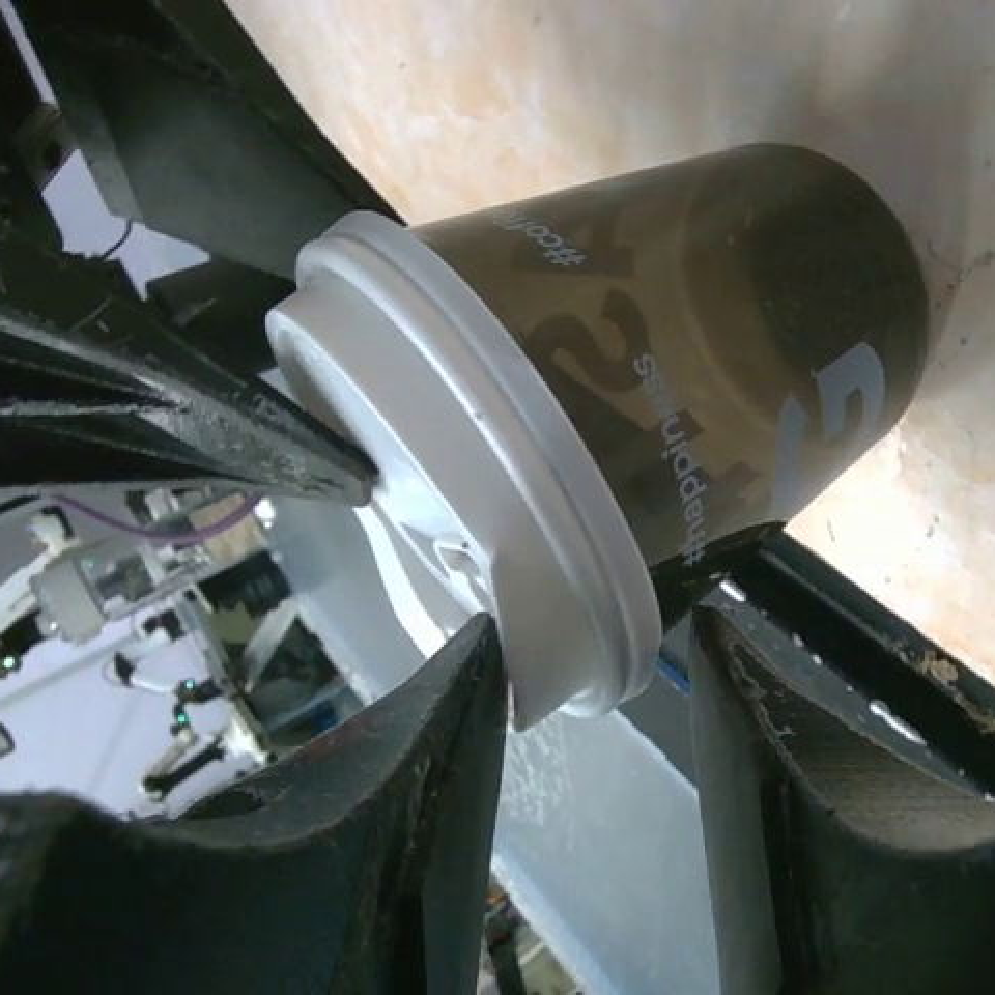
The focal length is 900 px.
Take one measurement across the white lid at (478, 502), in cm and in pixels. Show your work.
Real size ~ 8.5 cm
Edges: (339, 223), (584, 714)
Size in pixels = sqrt((584 - 339)**2 + (714 - 223)**2) = 549 px
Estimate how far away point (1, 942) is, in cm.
3.0
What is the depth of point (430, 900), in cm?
7.8
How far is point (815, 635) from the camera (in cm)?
25.5
